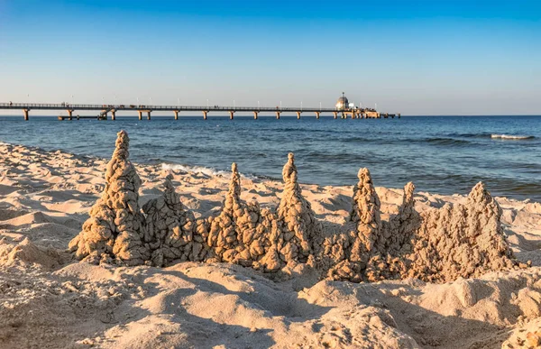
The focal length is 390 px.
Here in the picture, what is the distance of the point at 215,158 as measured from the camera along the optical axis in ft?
71.7

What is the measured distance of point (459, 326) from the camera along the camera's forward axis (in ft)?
9.39

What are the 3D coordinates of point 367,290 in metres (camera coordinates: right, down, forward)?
(0.82, 0.98, 3.31)

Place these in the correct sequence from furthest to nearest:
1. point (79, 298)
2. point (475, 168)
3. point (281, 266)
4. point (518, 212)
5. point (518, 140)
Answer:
point (518, 140) > point (475, 168) > point (518, 212) > point (281, 266) > point (79, 298)

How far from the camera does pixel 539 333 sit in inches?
83.3

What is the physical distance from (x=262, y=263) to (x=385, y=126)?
225 ft

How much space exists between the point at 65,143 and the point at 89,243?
28.3 m

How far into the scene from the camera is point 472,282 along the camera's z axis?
3174 millimetres

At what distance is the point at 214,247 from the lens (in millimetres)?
4012

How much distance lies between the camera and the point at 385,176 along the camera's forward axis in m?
15.9

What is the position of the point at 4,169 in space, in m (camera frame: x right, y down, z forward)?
(-8.12, -0.16, 11.95)

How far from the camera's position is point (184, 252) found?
13.0 feet

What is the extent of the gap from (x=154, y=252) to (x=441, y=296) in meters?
2.66

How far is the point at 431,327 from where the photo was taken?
288cm

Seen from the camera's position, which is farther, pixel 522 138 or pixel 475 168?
pixel 522 138

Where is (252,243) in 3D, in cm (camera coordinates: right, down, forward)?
(-19, 70, 396)

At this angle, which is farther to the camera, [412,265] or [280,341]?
[412,265]

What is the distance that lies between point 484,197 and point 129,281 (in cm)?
342

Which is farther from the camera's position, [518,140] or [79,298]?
[518,140]

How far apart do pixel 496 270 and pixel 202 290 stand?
2.70m

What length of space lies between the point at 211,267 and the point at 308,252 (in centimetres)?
99

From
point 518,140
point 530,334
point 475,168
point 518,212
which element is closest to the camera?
point 530,334

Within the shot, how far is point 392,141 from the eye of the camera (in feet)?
117
